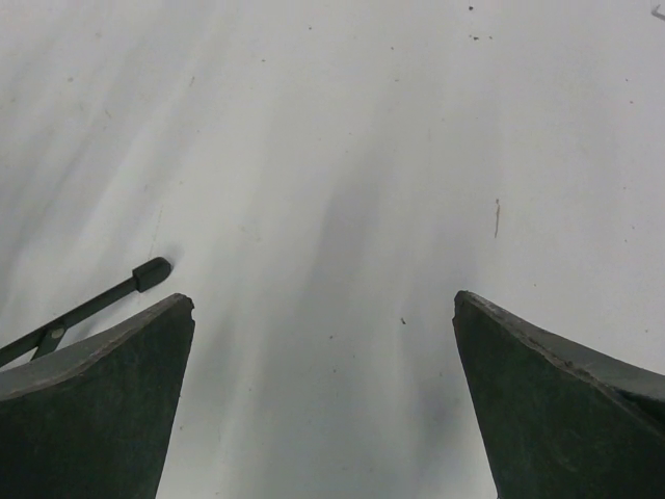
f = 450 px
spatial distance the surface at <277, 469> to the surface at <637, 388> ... 0.177 m
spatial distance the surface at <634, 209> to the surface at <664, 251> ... 0.028 m
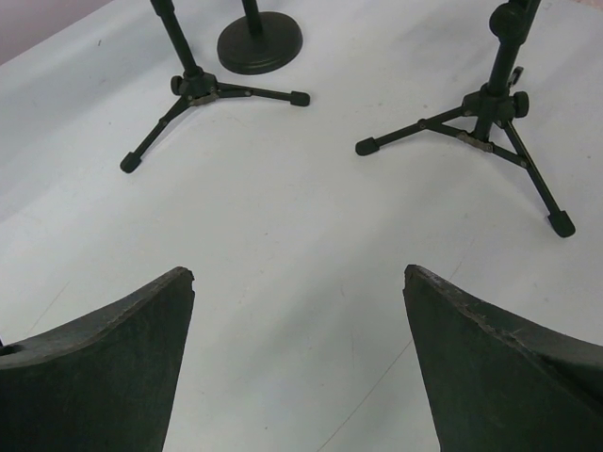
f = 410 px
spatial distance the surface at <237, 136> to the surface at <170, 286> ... 0.346 m
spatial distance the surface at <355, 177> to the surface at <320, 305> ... 0.133 m
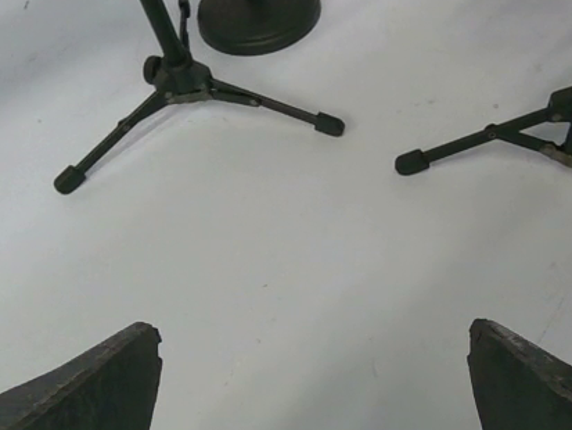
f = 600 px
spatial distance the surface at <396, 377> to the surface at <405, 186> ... 0.138 m
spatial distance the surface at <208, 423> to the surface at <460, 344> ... 0.151 m
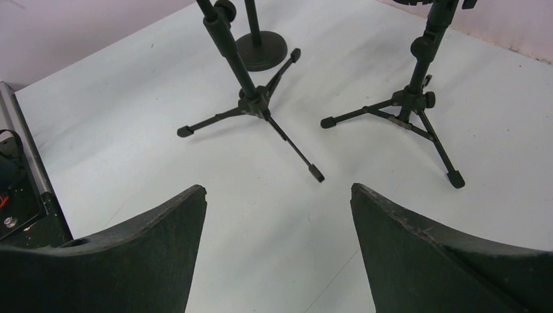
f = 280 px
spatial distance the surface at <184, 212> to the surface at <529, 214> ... 0.387 m
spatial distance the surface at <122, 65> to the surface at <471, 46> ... 0.669 m
